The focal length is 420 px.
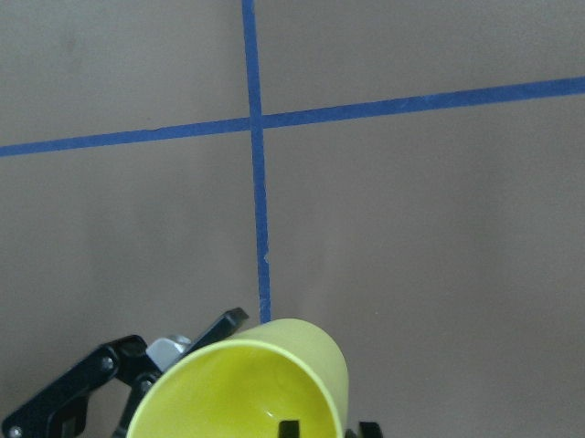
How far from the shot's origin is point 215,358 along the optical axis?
0.644 feet

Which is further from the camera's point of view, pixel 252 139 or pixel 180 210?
pixel 180 210

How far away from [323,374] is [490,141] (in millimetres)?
186

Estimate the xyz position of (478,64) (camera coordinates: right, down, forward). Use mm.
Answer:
(117, -97, 266)

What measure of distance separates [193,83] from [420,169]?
189mm

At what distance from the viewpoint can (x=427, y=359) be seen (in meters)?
0.29

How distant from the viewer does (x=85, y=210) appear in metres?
0.39

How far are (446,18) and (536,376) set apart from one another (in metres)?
0.24

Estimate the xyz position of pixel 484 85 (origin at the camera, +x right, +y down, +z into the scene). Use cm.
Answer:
(12.1, -8.4, 26.6)

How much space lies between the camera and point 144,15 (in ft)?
1.14

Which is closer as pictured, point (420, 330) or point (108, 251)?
point (420, 330)

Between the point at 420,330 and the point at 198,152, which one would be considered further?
the point at 198,152

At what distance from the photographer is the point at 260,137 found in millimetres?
321

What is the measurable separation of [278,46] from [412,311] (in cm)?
21.4

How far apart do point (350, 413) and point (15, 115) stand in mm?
408

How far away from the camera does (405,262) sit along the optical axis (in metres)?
0.29

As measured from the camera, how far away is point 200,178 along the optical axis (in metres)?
0.34

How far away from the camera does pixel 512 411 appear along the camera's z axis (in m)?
0.28

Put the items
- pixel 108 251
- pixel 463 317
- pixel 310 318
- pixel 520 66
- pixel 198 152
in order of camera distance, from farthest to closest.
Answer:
pixel 108 251 → pixel 198 152 → pixel 310 318 → pixel 463 317 → pixel 520 66

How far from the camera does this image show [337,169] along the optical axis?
30.3 centimetres

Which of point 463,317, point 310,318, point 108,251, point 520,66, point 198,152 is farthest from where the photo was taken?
point 108,251

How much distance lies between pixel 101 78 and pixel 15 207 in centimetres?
16.3

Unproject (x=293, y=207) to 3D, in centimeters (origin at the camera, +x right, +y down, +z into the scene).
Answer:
(0.1, -0.7, 31.6)
